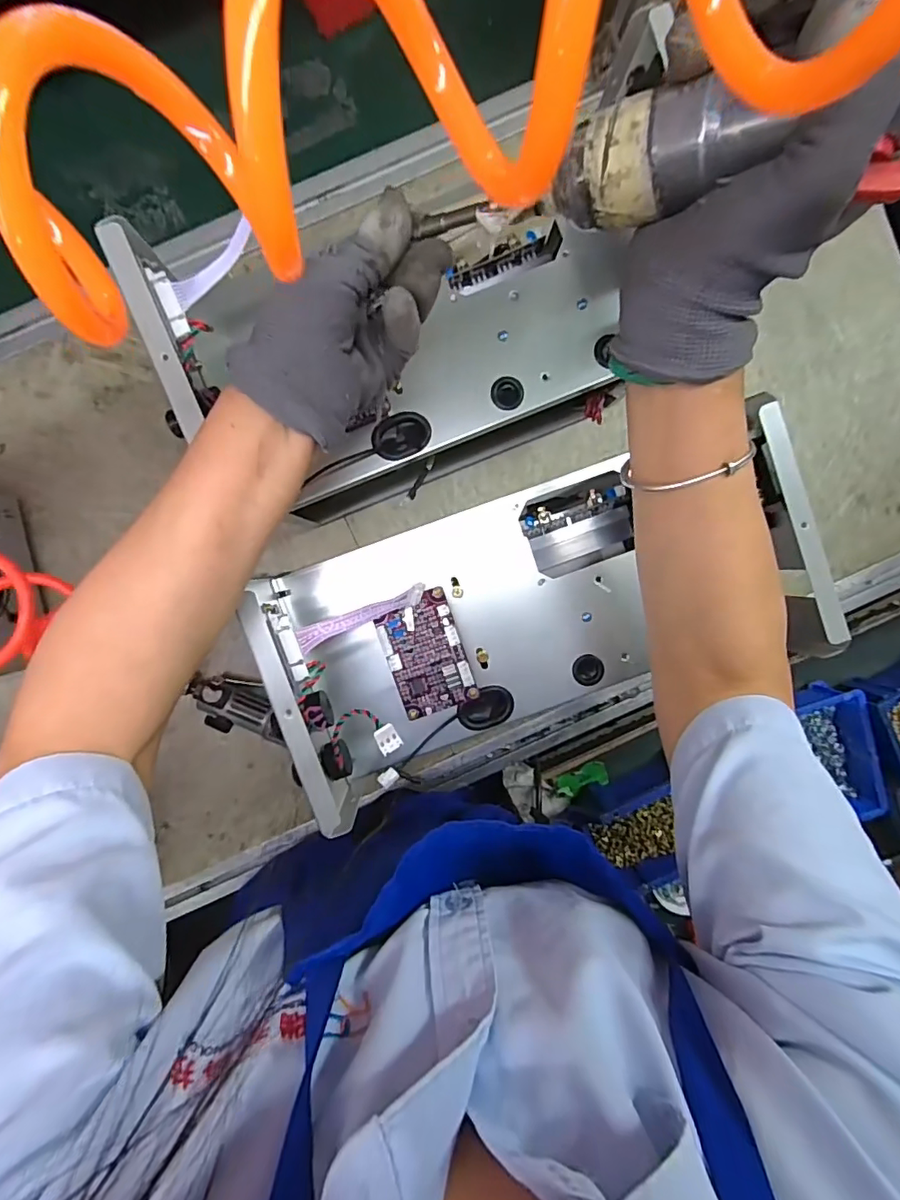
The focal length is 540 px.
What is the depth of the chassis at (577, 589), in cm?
40.2
